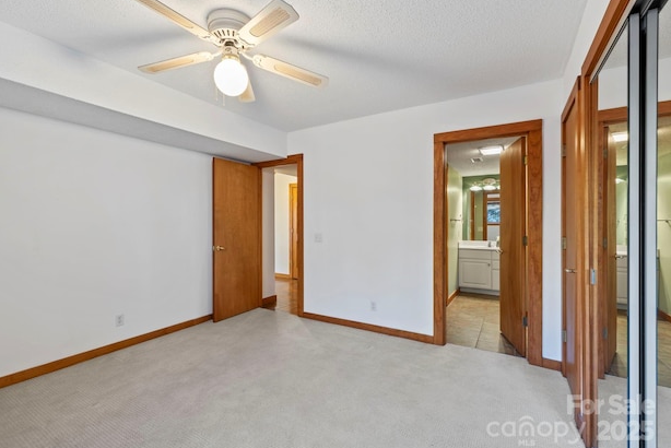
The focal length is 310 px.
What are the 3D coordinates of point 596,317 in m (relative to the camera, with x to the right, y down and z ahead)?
(1.32, 0.47, 1.58)

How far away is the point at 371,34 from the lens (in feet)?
6.38

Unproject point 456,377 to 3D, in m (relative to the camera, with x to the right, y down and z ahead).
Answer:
(0.95, 1.21, 2.44)

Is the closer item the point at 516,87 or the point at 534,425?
the point at 534,425

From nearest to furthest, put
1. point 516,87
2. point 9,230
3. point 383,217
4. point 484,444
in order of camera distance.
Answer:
point 484,444, point 9,230, point 516,87, point 383,217

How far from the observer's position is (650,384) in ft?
3.55

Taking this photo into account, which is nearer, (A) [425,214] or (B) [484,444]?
(B) [484,444]

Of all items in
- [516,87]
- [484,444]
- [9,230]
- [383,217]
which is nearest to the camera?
[484,444]

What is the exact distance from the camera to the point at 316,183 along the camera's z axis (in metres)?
3.84

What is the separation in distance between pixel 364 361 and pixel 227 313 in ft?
6.64

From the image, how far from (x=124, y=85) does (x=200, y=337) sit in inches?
96.7

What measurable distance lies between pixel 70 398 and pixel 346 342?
2211mm

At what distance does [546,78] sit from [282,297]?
4.33m

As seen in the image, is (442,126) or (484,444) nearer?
(484,444)

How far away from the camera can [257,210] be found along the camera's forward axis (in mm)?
4418

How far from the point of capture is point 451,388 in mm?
2274

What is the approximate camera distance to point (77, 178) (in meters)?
2.65

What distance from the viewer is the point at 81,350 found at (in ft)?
8.75

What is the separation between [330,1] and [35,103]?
2206mm

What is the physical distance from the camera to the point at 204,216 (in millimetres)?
3809

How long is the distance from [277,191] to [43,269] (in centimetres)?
448

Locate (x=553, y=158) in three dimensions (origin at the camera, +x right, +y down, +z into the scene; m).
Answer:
(1.83, -0.55, 2.62)

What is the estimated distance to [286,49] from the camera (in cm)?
211
